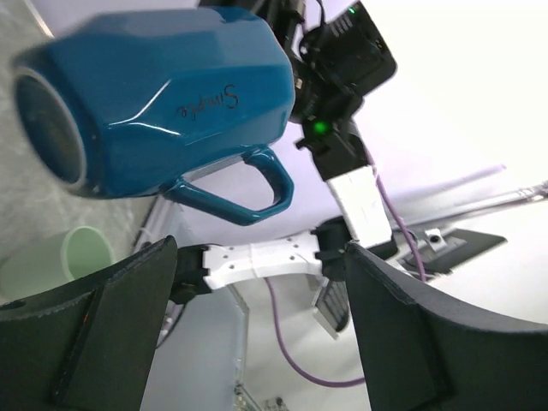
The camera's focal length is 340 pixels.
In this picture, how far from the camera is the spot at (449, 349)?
The spot at (449, 349) sits about 6.1 centimeters away.

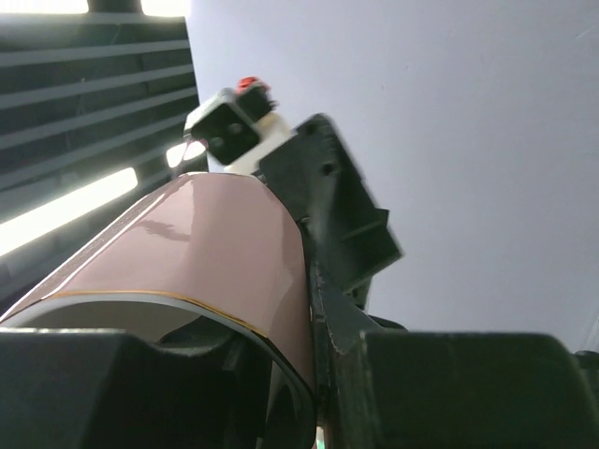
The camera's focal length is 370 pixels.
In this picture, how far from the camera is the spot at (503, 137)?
The spot at (503, 137) sits about 61.3 centimeters away.

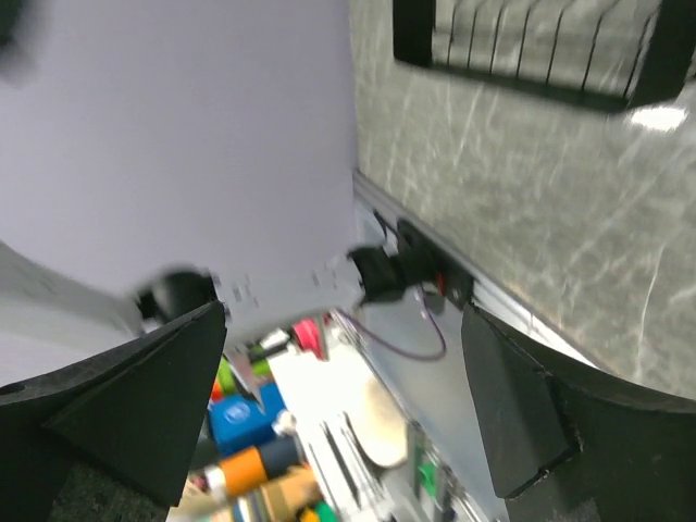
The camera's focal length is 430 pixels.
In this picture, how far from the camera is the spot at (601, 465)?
The spot at (601, 465) sits about 6.2 centimeters away.

